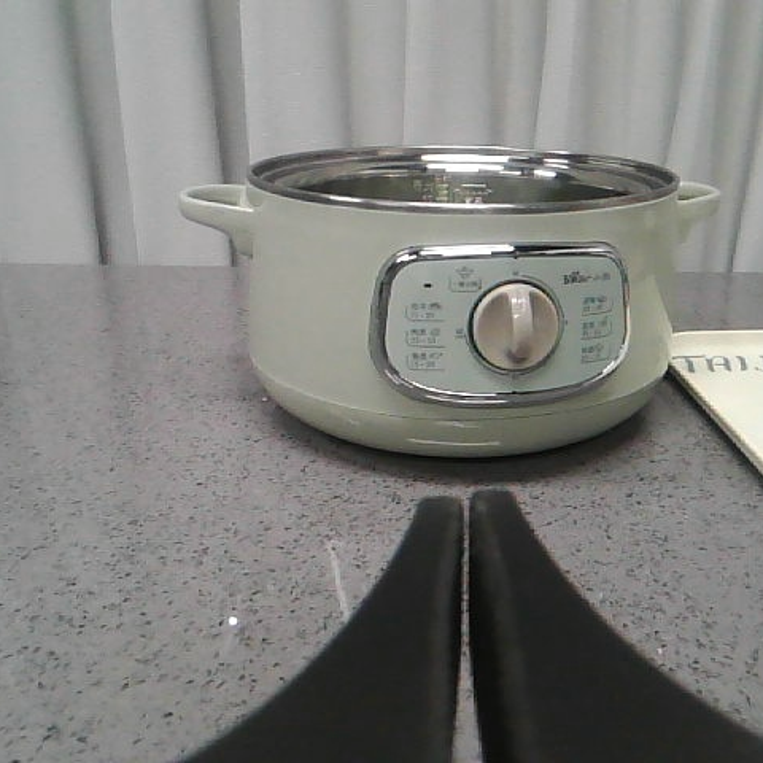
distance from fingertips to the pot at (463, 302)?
22.7 centimeters away.
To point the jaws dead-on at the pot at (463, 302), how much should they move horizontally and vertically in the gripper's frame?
You'd move 0.4 centimeters right and 3.5 centimeters down.
